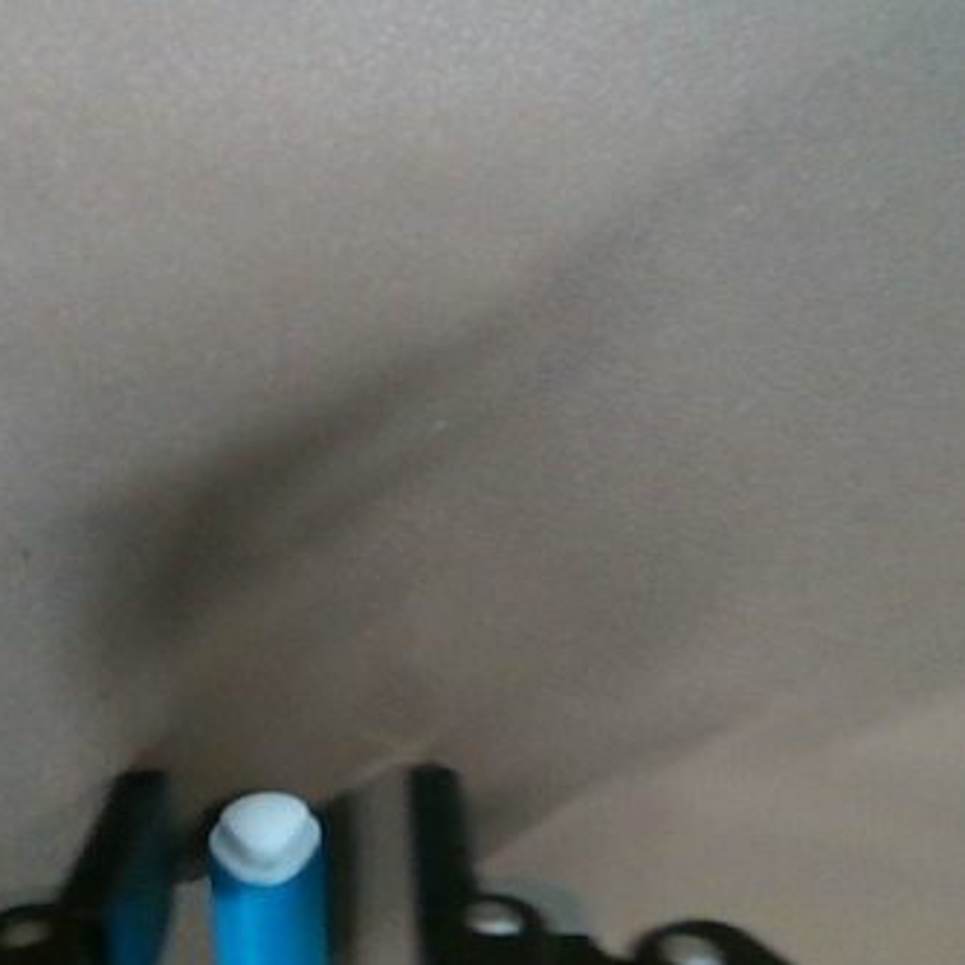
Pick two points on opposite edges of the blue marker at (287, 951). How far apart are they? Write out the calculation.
Physical span: about 1.6 cm
Endpoints: (216, 955), (329, 950)
Apparent span = sqrt((329 - 216)^2 + (955 - 950)^2) = 113 px
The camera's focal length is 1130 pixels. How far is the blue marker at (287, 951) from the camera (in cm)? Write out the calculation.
Distance from the camera = focal length * physical span / apparent span = 1130 * 1.6 / 113 = 16.0 cm
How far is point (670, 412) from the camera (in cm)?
14.6
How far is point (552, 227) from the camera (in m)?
0.139
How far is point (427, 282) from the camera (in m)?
0.140
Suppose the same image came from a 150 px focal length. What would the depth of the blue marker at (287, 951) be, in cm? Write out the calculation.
Distance from the camera = focal length * physical span / apparent span = 150 * 1.6 / 113 = 2.1 cm
